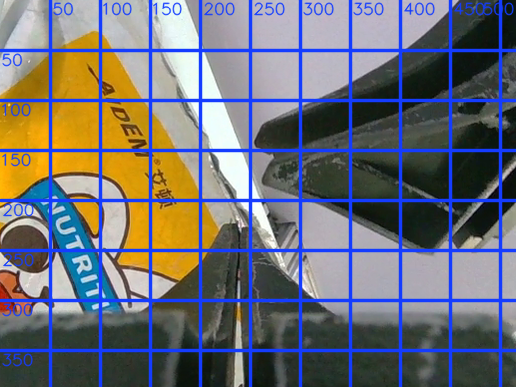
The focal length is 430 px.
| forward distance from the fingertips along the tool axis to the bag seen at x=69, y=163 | 3.1 cm |
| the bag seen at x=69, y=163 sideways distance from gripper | 6.6 cm left |
